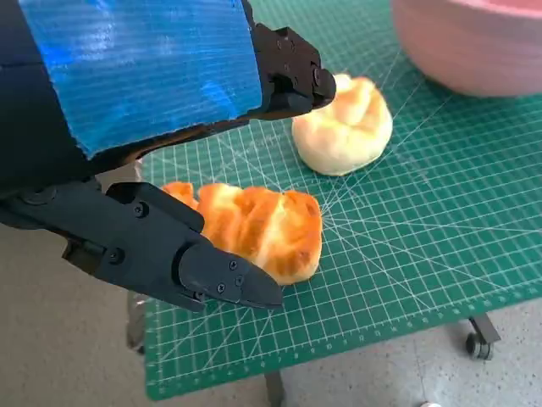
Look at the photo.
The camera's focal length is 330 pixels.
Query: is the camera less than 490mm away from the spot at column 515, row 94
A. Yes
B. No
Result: A. Yes
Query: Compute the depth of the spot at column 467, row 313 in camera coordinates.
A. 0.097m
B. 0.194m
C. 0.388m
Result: B. 0.194m
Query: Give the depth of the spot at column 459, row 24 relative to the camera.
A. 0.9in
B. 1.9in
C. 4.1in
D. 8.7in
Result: D. 8.7in
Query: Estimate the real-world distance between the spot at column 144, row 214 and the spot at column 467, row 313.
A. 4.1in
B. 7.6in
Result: B. 7.6in
